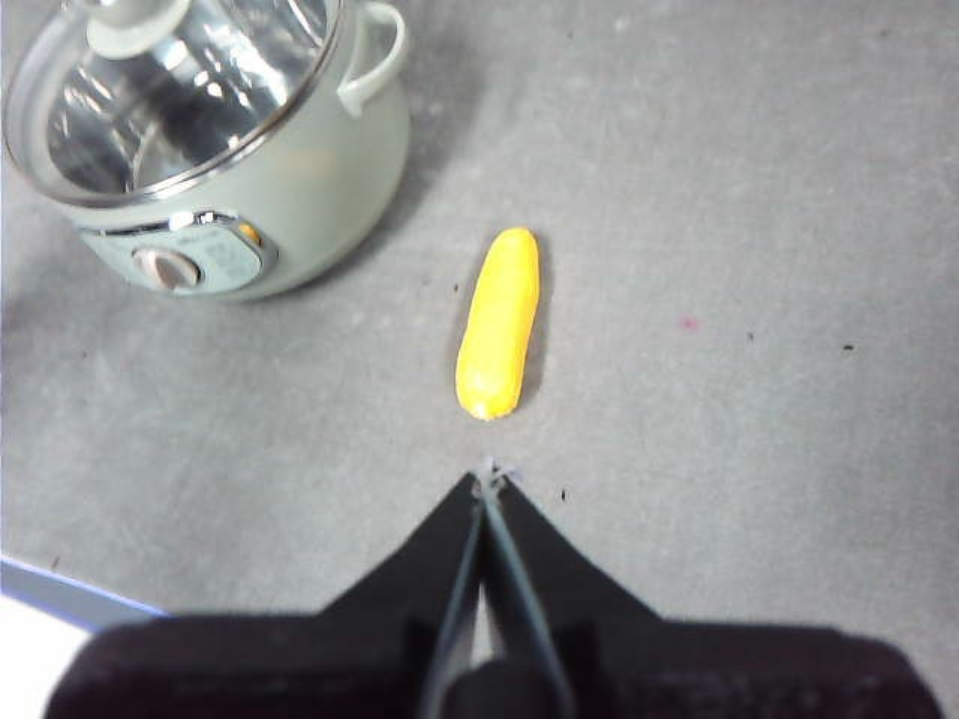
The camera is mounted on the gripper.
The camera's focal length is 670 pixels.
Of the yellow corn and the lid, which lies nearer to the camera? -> Looking at the yellow corn and the lid, what sits nearer the lens is the yellow corn.
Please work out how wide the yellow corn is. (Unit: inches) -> A grasp on the yellow corn requires a jaw opening of about 1.5 inches.
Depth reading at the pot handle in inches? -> The pot handle sits 16.0 inches from the camera.
